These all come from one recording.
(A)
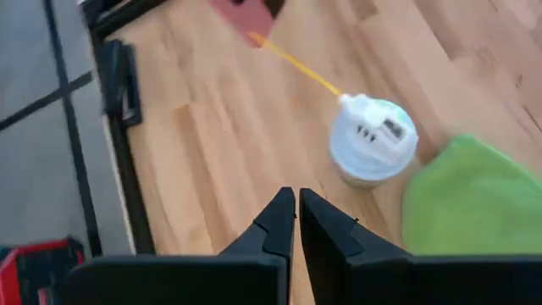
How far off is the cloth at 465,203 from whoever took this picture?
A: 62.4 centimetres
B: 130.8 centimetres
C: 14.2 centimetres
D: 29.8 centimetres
D
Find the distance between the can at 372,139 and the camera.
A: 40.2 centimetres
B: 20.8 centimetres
B
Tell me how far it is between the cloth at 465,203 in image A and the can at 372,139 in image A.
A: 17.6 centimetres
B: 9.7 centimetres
A
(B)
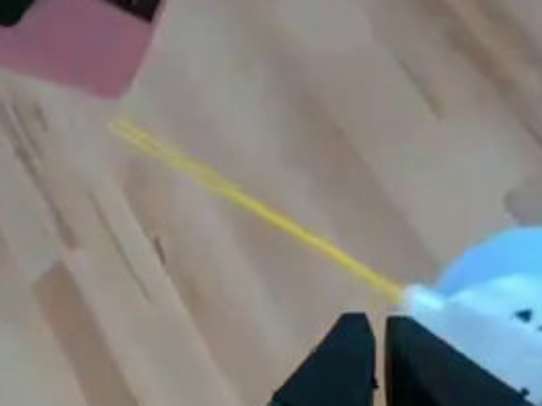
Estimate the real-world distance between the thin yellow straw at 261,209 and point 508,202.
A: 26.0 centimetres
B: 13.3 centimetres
B
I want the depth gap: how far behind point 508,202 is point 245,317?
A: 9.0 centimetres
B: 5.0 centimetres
B
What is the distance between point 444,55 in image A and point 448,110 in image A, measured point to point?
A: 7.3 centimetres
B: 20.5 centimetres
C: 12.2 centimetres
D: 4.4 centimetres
A
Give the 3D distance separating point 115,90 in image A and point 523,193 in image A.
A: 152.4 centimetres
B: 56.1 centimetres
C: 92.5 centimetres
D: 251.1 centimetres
B
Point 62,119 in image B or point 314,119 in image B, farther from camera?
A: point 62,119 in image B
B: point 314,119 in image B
A
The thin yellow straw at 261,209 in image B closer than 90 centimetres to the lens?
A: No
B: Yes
B
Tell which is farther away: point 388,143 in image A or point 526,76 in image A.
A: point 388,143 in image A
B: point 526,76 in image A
B
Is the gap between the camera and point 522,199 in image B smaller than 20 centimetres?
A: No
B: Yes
A
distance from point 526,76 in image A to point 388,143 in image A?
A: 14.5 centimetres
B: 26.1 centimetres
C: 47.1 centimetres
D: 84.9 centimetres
B
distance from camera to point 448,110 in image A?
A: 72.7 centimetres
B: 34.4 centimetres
B
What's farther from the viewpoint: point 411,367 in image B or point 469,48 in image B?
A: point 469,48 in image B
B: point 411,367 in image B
A
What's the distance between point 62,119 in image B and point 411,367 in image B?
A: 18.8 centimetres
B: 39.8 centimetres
B
